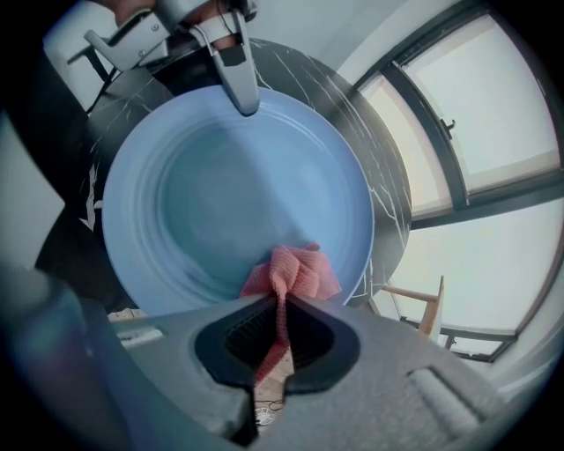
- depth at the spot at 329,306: 3.1 in
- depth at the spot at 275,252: 4.6 in
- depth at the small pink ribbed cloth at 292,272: 4.3 in
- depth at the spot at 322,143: 5.8 in
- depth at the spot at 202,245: 3.8 in
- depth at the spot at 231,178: 4.5 in
